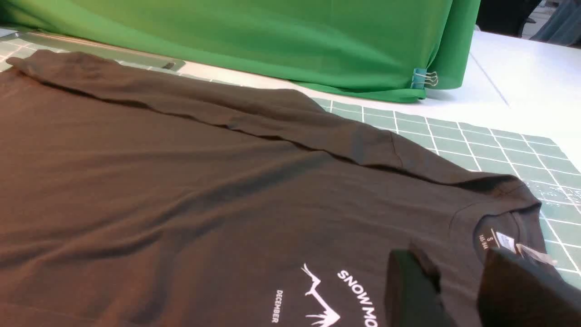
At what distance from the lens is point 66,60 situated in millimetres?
592

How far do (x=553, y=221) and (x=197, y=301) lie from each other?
372 mm

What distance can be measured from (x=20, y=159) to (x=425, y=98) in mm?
585

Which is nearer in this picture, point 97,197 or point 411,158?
point 97,197

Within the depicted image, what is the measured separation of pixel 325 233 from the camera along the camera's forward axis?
0.372m

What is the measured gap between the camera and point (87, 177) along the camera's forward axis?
15.45 inches

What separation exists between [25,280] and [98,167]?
0.484 ft

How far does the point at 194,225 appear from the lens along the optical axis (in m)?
0.356

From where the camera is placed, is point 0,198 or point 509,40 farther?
point 509,40

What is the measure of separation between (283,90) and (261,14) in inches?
5.51

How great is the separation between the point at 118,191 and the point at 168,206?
2.02 inches

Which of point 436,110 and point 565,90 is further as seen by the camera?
point 565,90

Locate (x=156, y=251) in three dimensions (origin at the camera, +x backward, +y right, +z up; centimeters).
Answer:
(-32.4, -11.2, -6.3)

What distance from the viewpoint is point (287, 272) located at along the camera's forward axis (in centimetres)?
32.5

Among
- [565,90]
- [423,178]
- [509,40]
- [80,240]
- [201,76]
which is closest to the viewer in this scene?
[80,240]

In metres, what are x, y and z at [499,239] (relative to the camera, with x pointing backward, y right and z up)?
(-0.395, 0.191, -0.065)

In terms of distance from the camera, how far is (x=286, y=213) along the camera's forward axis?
38.8 cm

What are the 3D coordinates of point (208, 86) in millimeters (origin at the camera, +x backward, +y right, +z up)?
(-591, -130, 121)

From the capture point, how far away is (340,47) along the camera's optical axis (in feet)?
2.165

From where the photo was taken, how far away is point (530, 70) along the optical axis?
0.945m

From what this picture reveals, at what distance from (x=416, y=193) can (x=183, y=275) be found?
0.863ft

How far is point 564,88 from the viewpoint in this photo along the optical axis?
863 mm

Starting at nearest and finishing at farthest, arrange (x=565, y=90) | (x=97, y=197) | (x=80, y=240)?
(x=80, y=240), (x=97, y=197), (x=565, y=90)
